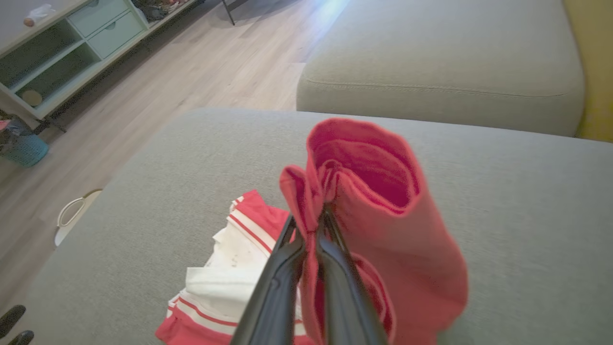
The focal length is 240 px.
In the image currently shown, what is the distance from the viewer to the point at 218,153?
0.36m

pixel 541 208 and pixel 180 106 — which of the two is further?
pixel 180 106

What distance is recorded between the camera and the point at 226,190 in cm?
31.0

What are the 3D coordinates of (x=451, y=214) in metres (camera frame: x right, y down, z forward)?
(0.139, 0.022, 0.226)

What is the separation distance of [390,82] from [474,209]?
0.26m

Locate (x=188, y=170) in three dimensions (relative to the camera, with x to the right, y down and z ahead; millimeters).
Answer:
(-179, -32, 357)

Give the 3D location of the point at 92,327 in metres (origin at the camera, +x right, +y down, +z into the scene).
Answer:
(-0.243, 0.153, 0.254)

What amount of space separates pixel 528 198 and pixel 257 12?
262.1 cm

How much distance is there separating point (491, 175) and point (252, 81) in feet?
4.76

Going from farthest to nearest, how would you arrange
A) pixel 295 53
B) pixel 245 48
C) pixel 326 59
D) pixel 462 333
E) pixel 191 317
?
pixel 245 48, pixel 295 53, pixel 326 59, pixel 191 317, pixel 462 333

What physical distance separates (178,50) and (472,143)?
8.816 ft

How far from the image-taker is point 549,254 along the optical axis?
0.18 m

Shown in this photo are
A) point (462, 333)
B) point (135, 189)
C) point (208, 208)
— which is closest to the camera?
point (462, 333)

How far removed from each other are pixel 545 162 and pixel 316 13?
190.0 cm

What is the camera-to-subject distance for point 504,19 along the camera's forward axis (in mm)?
384

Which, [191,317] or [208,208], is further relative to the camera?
[208,208]

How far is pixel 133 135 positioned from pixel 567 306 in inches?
75.91

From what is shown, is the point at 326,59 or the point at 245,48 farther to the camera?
the point at 245,48

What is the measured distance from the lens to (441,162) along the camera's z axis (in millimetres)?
265

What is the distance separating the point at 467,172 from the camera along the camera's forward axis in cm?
24.6

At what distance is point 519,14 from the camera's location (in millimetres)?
380

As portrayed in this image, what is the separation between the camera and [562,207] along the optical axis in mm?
195

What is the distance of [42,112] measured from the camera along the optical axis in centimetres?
183.9
